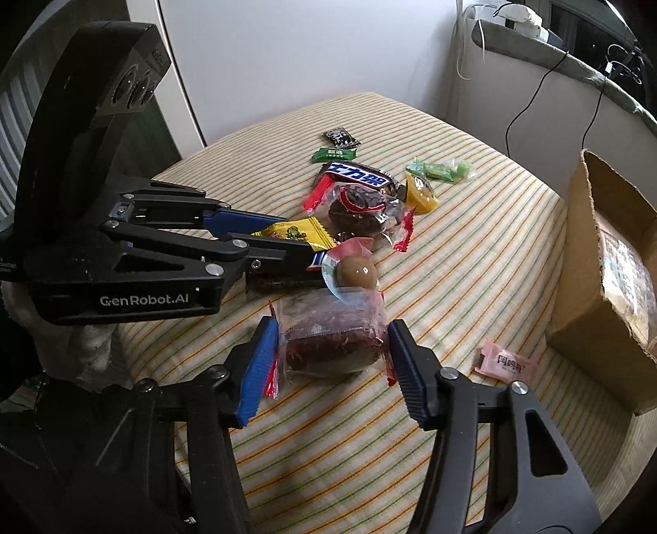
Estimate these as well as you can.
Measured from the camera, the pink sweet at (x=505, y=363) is 11.7 centimeters away.
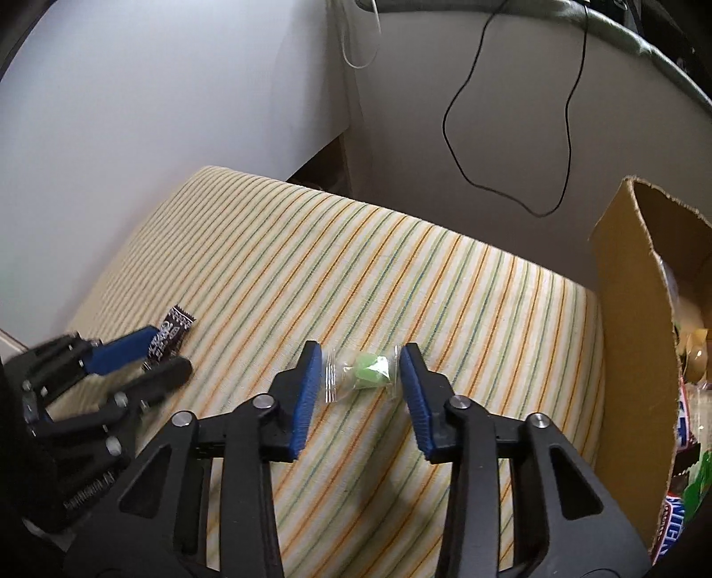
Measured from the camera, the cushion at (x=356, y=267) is 15.0 centimeters away.
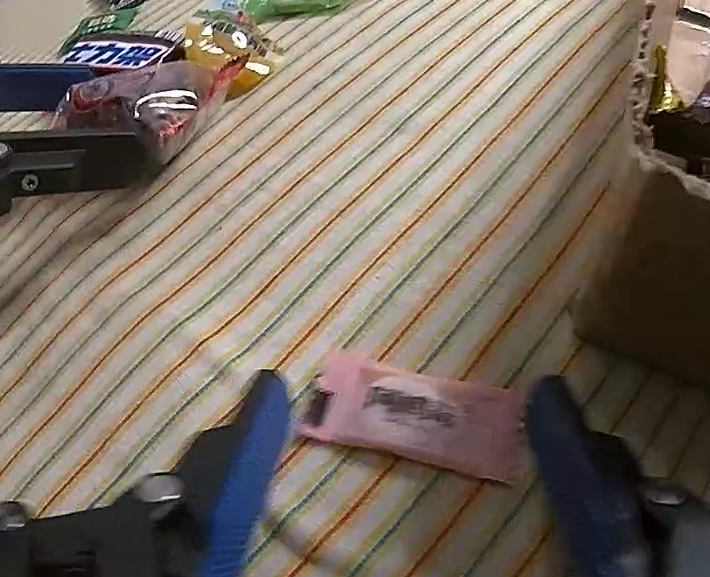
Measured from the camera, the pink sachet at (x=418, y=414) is 11.9 centimeters away.
